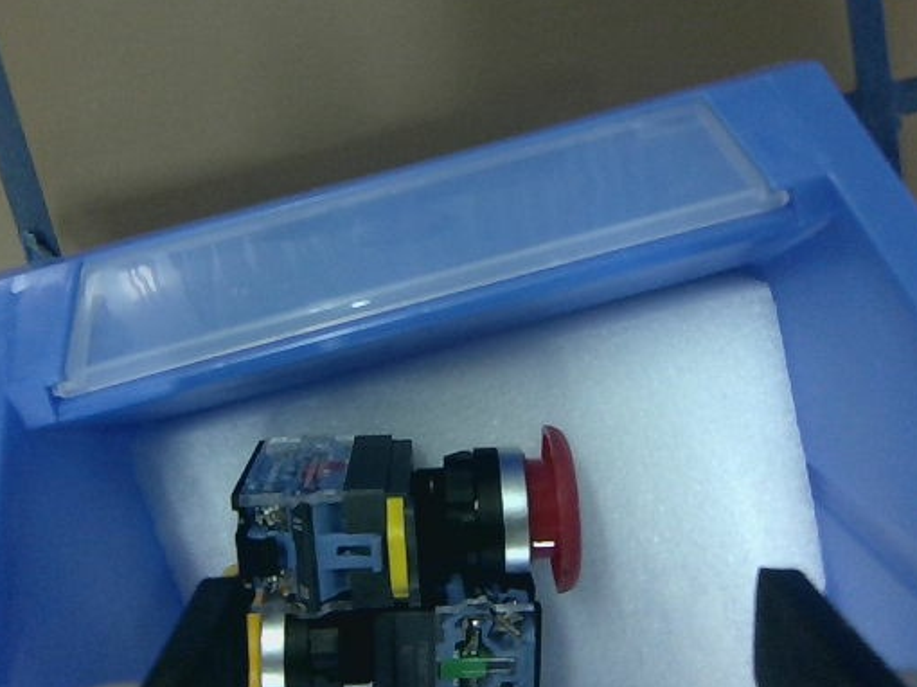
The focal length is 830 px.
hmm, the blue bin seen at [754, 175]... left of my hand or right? My answer: right.
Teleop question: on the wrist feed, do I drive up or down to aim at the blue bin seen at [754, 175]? I'd say up.
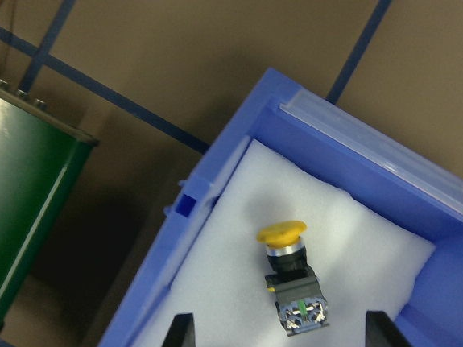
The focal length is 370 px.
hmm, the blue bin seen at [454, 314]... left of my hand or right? My answer: right.
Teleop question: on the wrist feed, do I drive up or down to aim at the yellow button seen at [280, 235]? I'd say up.
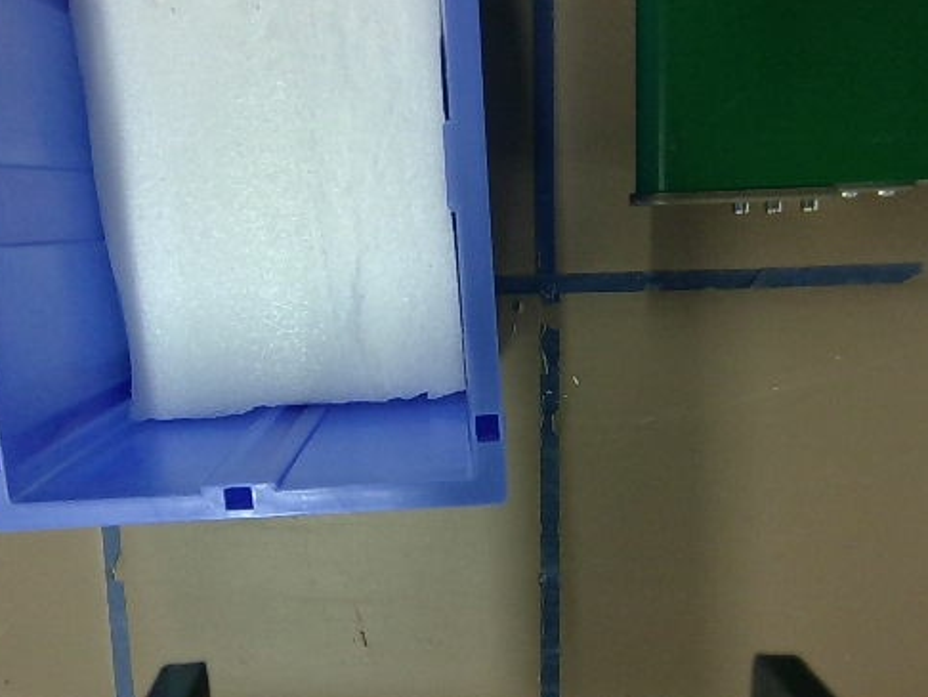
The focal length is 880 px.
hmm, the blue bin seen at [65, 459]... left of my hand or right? My answer: left.
